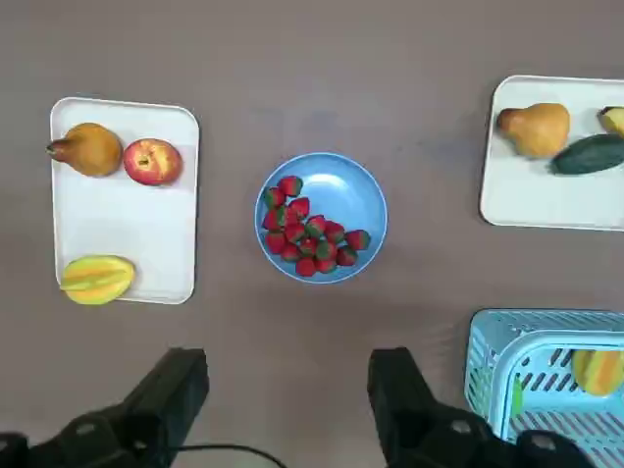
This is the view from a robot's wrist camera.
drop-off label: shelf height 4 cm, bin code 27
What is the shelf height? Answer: 4 cm
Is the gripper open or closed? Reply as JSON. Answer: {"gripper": "open"}
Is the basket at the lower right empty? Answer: No, it has items inside
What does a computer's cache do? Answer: It keeps frequently used data close at hand so it can be accessed faster.
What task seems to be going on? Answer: Sorting fruit and vegetables
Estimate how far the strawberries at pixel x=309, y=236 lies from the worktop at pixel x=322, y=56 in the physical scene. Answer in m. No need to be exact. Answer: 0.26
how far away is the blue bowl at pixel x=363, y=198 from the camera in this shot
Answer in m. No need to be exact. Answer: 0.58
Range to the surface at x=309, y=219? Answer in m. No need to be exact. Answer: 0.57
